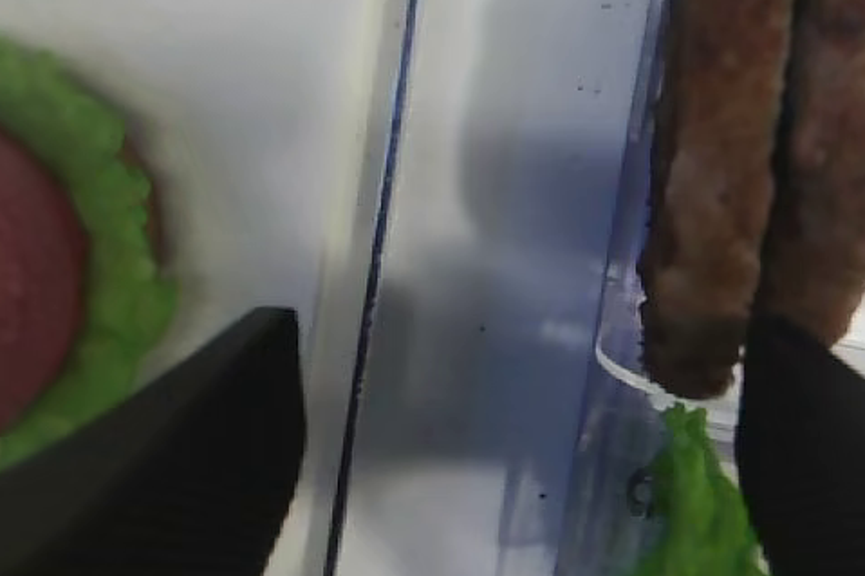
**gripper-frame offset to the meat patties at pixel (732, 80)? I need it in mm.**
right by 26, up by 38, forward by 6

